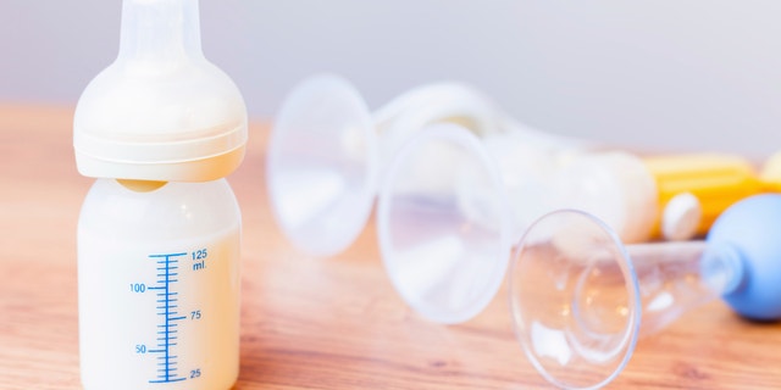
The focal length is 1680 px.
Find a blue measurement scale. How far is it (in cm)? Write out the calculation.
Position in the image: (170, 315)
Edges: (164, 383), (173, 252)
Apparent size = sqrt((173 - 164)^2 + (383 - 252)^2) = 131 px
Actual size ≈ 4.3 cm
Depth = focal length * actual size / apparent size = 1680 * 4.3 / 131 = 55.1 cm
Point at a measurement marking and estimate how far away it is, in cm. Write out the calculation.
Position in the image: (166, 317)
Edges: (166, 382), (167, 254)
Apparent size = sqrt((167 - 166)^2 + (382 - 254)^2) = 128 px
Actual size ≈ 4.2 cm
Depth = focal length * actual size / apparent size = 1680 * 4.2 / 128 = 55.1 cm
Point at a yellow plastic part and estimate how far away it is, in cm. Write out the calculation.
Position in the image: (705, 182)
Edges: (655, 180), (780, 182)
Apparent size = sqrt((780 - 655)^2 + (182 - 180)^2) = 125 px
Actual size ≈ 5.4 cm
Depth = focal length * actual size / apparent size = 1680 * 5.4 / 125 = 72.6 cm
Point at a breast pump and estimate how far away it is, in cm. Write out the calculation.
Position in the image: (359, 152)
Edges: (269, 189), (488, 99)
Apparent size = sqrt((488 - 269)^2 + (189 - 99)^2) = 237 px
Actual size ≈ 10.3 cm
Depth = focal length * actual size / apparent size = 1680 * 10.3 / 237 = 73.0 cm
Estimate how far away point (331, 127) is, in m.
0.727
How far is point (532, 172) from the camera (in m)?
0.721
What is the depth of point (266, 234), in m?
0.735
